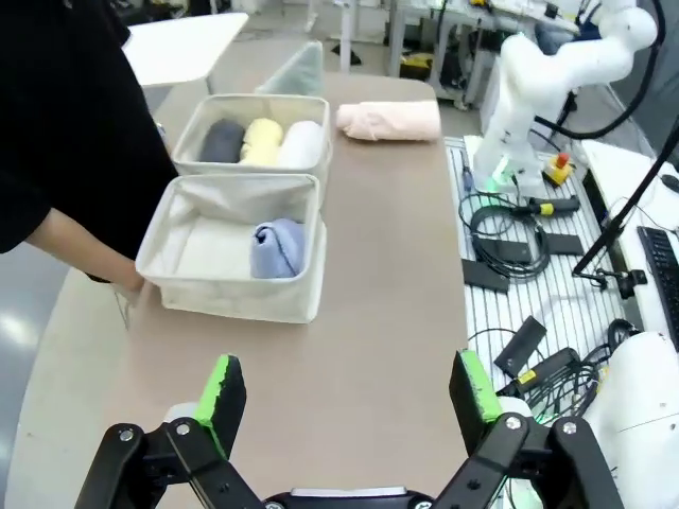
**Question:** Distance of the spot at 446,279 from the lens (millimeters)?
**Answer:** 687

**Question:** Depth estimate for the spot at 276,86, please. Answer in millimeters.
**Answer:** 897

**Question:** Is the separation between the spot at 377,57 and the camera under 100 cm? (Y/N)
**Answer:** N

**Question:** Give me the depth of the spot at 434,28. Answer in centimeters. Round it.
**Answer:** 233

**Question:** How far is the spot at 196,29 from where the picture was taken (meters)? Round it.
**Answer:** 1.31

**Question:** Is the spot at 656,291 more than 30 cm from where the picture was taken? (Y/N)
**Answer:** Y

